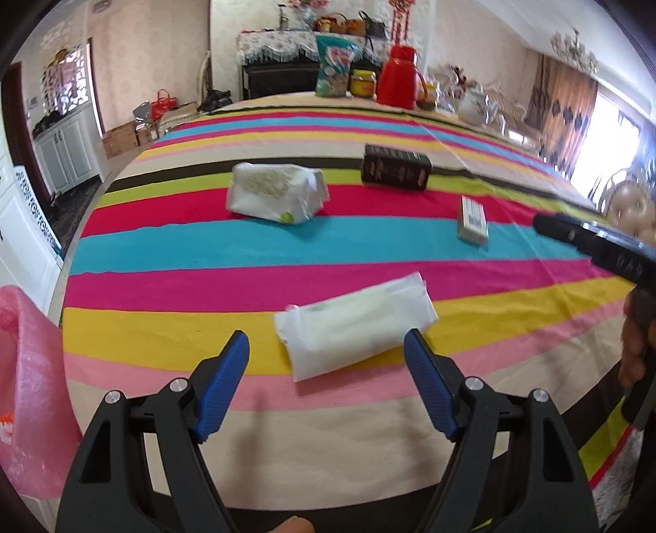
Prompt: Is the small black box nearer to the camera than the yellow jar, or the other way round? Tell me briefly.
Response: Should be the small black box.

Prompt: Tell me the width of the white tissue packet at pixel (333, 333) in the real world. Round it. Tell me briefly.
Response: Looks like 4 centimetres.

